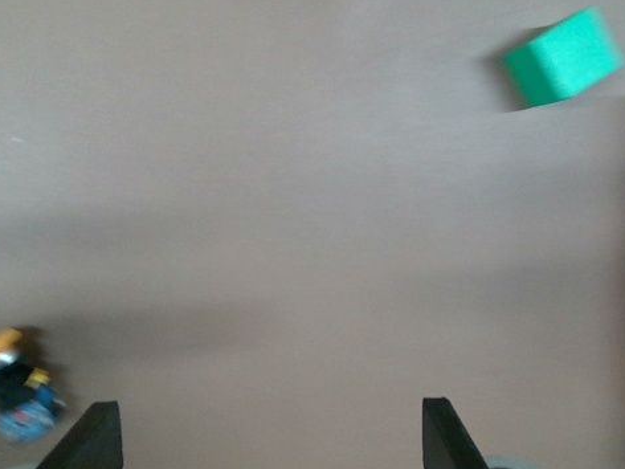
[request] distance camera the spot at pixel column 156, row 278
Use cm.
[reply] 39.7 centimeters
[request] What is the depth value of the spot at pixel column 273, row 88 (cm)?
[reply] 38.7 centimeters
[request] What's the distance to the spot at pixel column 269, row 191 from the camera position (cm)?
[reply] 39.7 centimeters
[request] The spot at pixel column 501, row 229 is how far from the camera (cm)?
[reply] 42.1 centimeters
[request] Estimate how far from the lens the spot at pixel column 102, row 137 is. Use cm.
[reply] 37.8 centimeters
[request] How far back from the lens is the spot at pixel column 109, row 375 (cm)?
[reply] 40.3 centimeters
